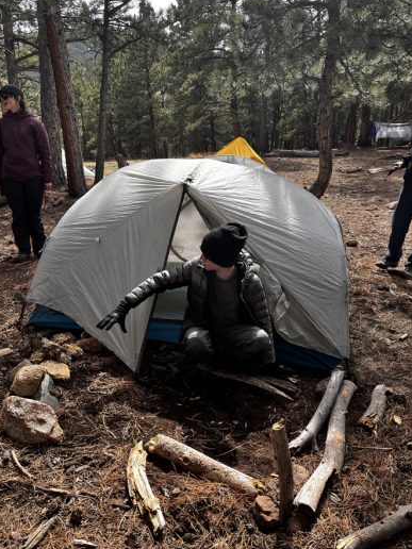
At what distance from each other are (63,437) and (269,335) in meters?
1.72

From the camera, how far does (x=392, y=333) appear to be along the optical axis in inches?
176

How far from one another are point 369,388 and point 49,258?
10.7ft

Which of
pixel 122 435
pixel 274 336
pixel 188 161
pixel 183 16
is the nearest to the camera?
pixel 122 435

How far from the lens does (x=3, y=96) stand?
5.19 m

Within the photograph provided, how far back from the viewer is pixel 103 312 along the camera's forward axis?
399 centimetres

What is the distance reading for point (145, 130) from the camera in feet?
106

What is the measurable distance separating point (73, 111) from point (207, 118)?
1827 centimetres

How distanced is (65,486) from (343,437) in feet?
5.79

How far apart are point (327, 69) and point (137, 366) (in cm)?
824

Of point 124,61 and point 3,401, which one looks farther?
point 124,61

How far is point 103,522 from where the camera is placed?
2.29 meters

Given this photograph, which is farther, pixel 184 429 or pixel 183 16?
pixel 183 16

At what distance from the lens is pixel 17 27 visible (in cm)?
1462

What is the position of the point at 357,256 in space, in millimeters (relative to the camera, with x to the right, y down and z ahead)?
(2257, -258, 6687)

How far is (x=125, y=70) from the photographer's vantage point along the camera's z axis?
29.0 metres

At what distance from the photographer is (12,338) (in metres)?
4.18

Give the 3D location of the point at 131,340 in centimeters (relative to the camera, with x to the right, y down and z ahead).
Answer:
(-63, 56, 373)

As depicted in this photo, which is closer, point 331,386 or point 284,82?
point 331,386

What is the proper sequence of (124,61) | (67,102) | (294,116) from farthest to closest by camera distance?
1. (294,116)
2. (124,61)
3. (67,102)

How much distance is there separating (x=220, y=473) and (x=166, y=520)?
1.40ft

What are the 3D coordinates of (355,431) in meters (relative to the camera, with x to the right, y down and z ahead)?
(1.05, 1.10, 3.10)

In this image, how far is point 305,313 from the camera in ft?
12.7
